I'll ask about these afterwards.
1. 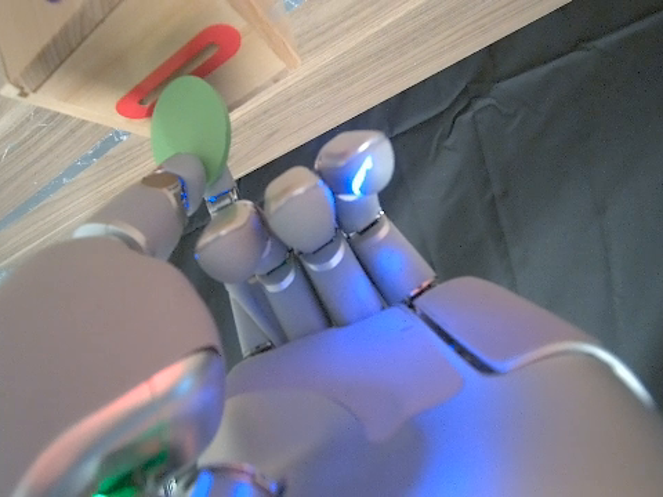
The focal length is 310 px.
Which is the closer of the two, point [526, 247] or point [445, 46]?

Point [445, 46]

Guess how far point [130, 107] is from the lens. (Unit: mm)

128 millimetres

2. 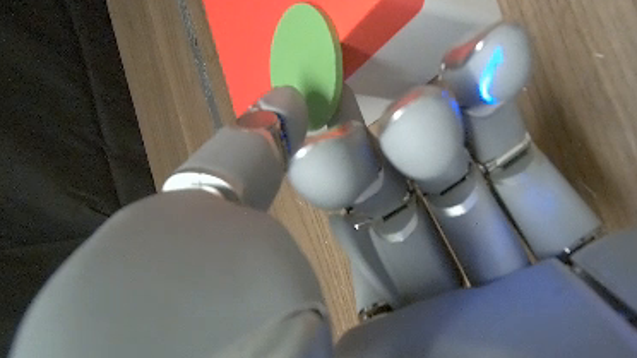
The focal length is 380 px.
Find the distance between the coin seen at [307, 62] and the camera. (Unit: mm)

145 millimetres

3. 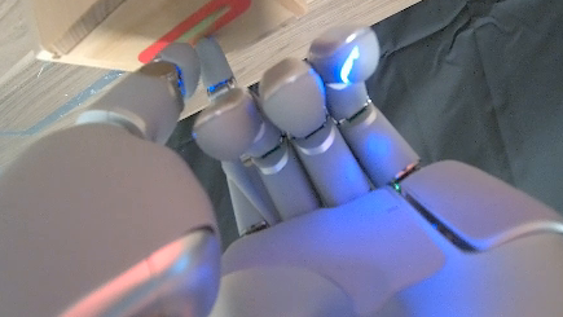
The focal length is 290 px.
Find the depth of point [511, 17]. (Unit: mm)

381 millimetres

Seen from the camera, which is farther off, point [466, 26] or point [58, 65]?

Point [466, 26]

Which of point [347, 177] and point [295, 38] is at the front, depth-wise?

Point [347, 177]

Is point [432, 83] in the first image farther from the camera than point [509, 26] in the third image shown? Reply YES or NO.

YES

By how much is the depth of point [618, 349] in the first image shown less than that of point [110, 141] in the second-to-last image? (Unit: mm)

212 millimetres

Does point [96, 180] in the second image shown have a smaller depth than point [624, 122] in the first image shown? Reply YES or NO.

NO

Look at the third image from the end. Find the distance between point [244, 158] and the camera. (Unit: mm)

465 millimetres

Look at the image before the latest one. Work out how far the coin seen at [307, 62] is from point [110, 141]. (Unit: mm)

590 millimetres

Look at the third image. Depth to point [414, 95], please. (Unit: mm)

450 millimetres

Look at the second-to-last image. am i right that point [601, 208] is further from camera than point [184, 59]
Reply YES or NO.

NO

